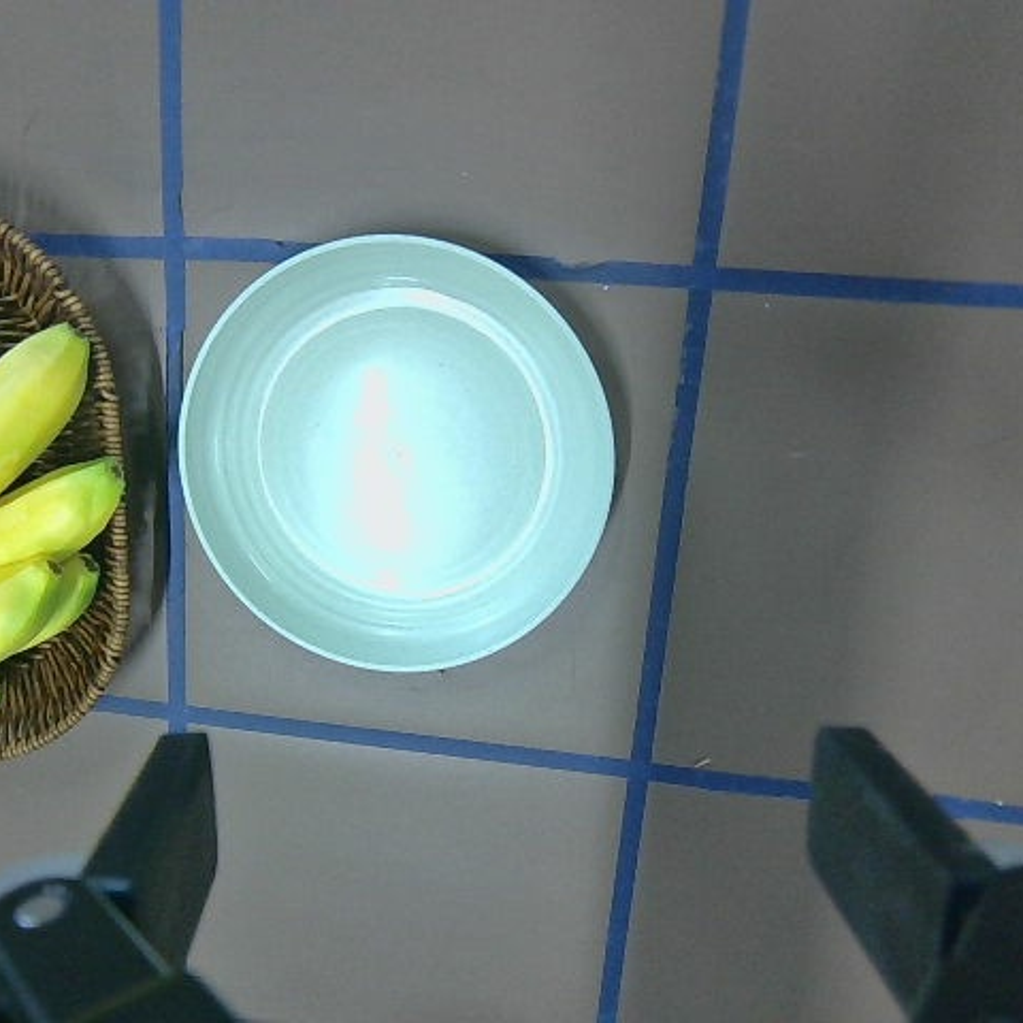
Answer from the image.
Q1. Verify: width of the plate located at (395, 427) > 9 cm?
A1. Yes

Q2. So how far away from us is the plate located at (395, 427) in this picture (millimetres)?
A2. Looks like 455 mm.

